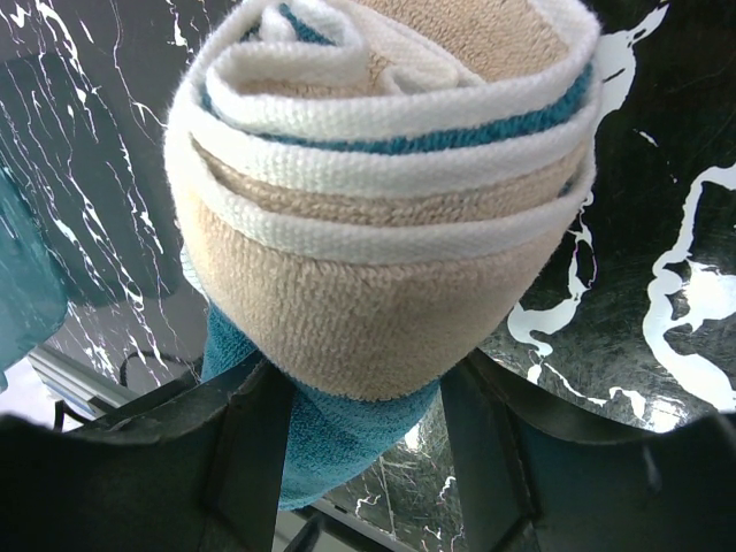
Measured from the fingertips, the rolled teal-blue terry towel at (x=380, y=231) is 89 mm away.
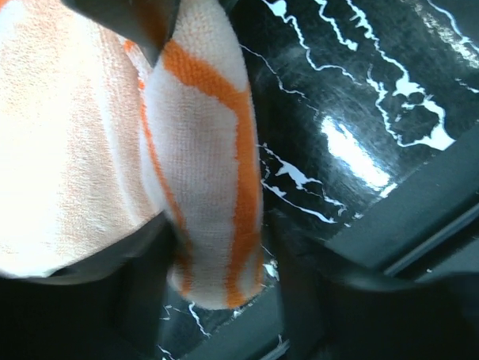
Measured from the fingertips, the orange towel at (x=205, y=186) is 36 mm away.
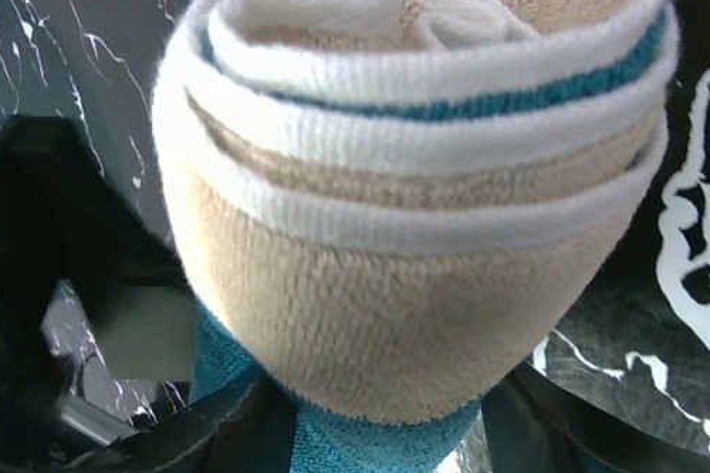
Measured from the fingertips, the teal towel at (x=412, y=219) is 84 mm away.
